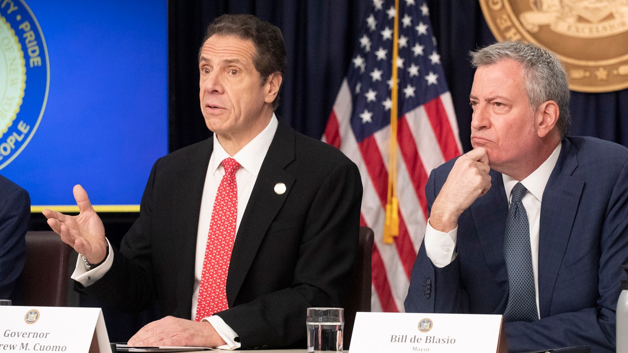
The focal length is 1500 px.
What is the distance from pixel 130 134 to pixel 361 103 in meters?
1.39

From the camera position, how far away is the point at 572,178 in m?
4.62

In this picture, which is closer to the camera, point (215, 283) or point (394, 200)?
point (215, 283)

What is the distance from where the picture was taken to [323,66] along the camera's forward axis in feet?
28.4

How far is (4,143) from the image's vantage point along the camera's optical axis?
28.5 feet

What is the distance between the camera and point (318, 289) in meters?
4.80

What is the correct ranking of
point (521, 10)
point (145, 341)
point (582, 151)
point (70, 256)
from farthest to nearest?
1. point (521, 10)
2. point (70, 256)
3. point (582, 151)
4. point (145, 341)

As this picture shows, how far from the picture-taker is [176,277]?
16.9 ft

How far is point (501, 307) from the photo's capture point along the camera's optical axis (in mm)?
4574

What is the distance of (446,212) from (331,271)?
63 centimetres

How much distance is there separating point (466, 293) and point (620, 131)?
3.34m

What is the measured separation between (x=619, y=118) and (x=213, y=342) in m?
4.21

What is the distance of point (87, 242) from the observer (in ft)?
14.9

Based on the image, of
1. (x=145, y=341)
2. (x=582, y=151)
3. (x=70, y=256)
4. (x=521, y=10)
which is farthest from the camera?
(x=521, y=10)

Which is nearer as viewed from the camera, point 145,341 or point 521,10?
point 145,341

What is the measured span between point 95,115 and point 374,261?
6.20ft

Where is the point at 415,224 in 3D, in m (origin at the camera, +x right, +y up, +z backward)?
(0.55, -0.26, -8.14)

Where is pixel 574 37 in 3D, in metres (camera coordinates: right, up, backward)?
(1.35, 0.72, -7.79)

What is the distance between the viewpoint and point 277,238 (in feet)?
16.5

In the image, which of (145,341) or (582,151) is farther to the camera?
(582,151)

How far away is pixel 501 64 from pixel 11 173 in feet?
15.2

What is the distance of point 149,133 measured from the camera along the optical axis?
28.6ft

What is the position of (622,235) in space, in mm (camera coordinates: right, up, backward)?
(901, -171, -4387)
